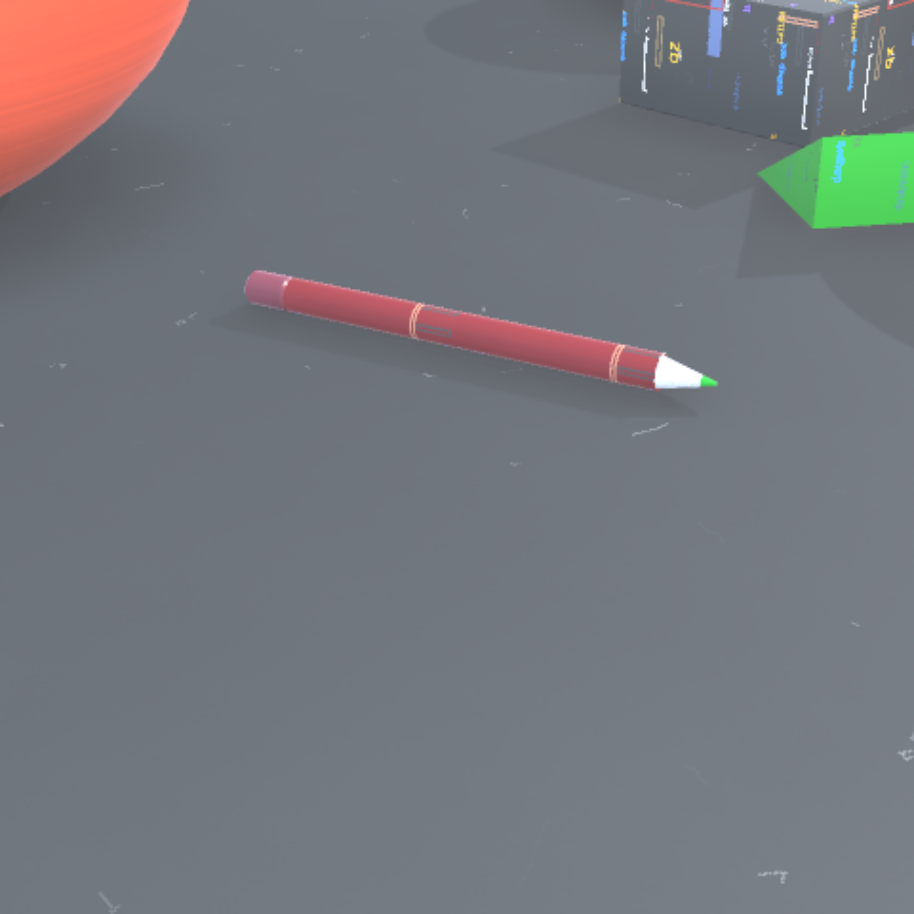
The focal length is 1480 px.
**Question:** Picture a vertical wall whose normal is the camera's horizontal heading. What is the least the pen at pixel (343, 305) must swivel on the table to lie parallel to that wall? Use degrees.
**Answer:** 29 degrees

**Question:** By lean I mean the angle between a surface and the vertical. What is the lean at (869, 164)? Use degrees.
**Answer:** 0 degrees

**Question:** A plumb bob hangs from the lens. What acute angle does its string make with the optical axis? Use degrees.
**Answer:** 61 degrees

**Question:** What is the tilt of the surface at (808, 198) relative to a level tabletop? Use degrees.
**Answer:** 89 degrees

